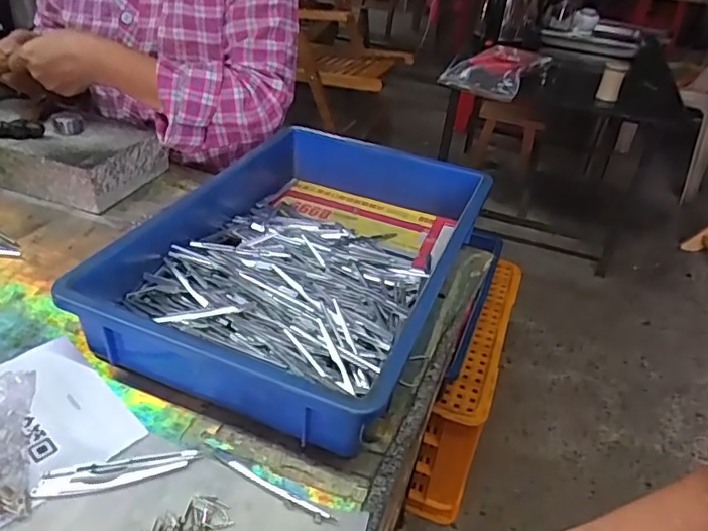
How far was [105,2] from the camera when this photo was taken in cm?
77.5

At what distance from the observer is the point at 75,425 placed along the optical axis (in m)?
0.444

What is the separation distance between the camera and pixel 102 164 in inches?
26.71

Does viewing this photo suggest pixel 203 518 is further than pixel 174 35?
No

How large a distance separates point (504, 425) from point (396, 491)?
78.6 cm

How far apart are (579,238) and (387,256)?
44.65 inches

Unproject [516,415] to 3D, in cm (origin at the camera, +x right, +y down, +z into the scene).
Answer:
(33.1, 30.5, 117.7)

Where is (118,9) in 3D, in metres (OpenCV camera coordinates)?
(-0.315, -0.342, 0.774)

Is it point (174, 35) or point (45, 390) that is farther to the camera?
point (174, 35)

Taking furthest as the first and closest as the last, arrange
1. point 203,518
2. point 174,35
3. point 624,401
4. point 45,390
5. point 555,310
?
point 555,310, point 624,401, point 174,35, point 45,390, point 203,518

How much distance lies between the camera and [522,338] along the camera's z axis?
136.5 cm

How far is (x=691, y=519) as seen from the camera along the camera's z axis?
0.306 metres

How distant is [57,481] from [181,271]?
220 millimetres

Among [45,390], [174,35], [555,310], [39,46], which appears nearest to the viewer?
[45,390]

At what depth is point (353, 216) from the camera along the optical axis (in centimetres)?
73.1

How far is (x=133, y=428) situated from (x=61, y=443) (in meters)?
0.051

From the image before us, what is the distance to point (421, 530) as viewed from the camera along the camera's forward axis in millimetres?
979

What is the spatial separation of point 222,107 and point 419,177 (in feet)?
0.870

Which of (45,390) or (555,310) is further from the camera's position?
(555,310)

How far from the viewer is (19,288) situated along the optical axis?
565 millimetres

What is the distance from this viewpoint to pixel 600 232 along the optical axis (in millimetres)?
1643

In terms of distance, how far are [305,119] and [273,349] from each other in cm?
161.8

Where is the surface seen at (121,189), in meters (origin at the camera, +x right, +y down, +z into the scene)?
(-0.287, -0.094, 0.715)
